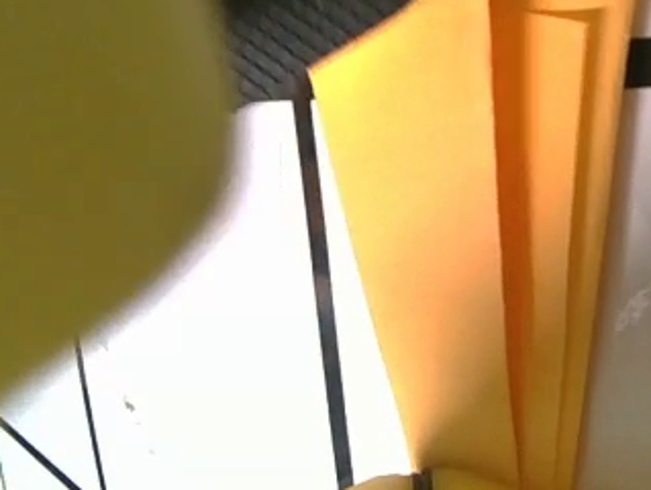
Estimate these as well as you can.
camera to the spot at pixel (641, 70) distance pls
Report lengths in mm. Answer: around 63mm
Depth to the spot at pixel (303, 145), please. Report lengths in mm. Answer: around 103mm
Now determine: the spot at pixel (164, 315) or the spot at pixel (390, 231), which is farther from the camera? Answer: the spot at pixel (164, 315)
If I drew a straight line from the spot at pixel (311, 419) to the spot at pixel (303, 145), how long would it be? Report lengths in mm. Answer: around 40mm
Camera-wise, the spot at pixel (392, 223) or the spot at pixel (319, 433), which is closer? Answer: the spot at pixel (392, 223)
